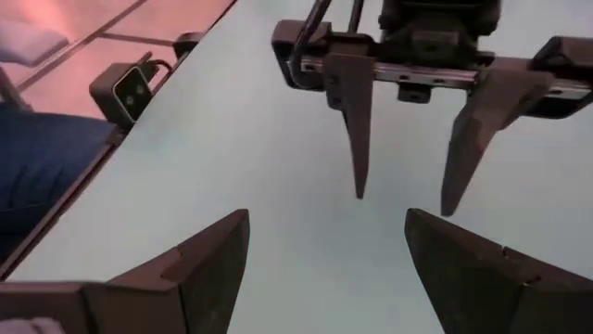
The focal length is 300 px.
nearer item, the surface at (357, 130) vs the surface at (95, 231): surface at (357, 130)
farther item, the surface at (121, 269) vs the surface at (50, 92): surface at (50, 92)
the surface at (56, 86) camera range (meters): 1.707
farther from lens, the surface at (137, 20) or the surface at (438, 86): surface at (137, 20)
